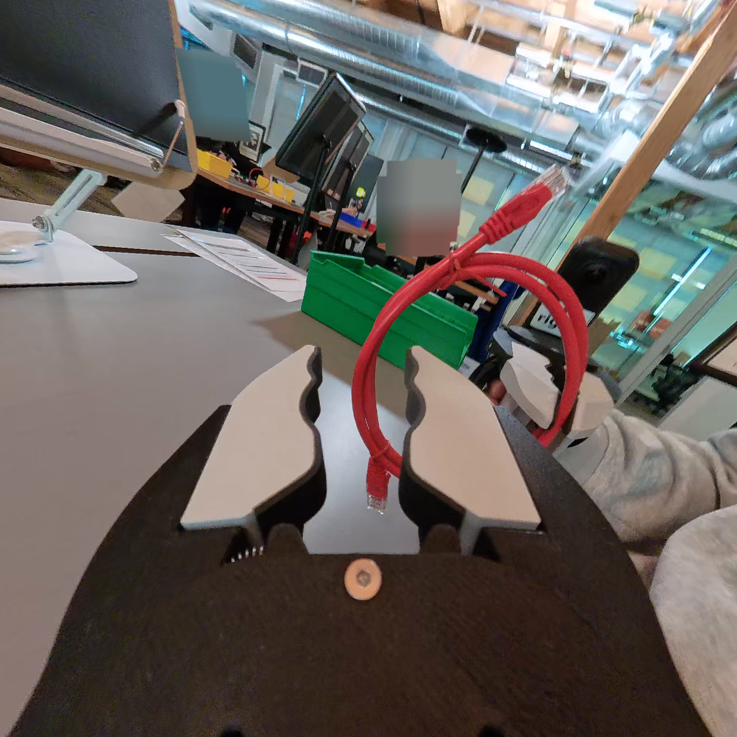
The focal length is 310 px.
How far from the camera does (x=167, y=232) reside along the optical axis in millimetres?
619

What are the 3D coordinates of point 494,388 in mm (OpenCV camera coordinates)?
(96, 15, 235)

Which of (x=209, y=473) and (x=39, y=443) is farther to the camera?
(x=39, y=443)

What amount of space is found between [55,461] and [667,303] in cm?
689.2

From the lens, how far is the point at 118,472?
0.18 meters

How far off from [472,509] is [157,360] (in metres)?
0.31

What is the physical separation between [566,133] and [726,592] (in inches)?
223.31

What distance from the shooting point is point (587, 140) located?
4079mm

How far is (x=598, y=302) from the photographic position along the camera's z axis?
243mm

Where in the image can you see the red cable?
(574, 338)

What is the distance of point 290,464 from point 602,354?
19.149ft

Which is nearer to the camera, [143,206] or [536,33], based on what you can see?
[143,206]

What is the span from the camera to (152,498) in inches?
2.61

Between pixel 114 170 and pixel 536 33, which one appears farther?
pixel 536 33

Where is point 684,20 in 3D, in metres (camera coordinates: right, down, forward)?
(1.913, -2.106, 1.874)

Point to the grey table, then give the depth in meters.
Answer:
(119,359), 0.265 meters

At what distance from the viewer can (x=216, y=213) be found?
2.52 metres

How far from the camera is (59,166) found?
346.7 centimetres

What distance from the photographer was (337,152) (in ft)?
4.18
